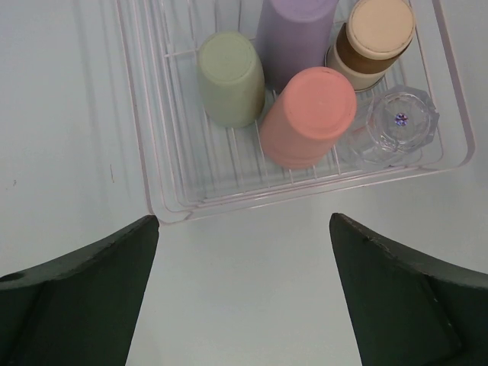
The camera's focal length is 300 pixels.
the lavender cup seen at x=293, y=31 offset from gripper (L/R) = Right by 0.043 meters
fingertip plane to the lavender cup seen at x=293, y=31 = 0.183 meters
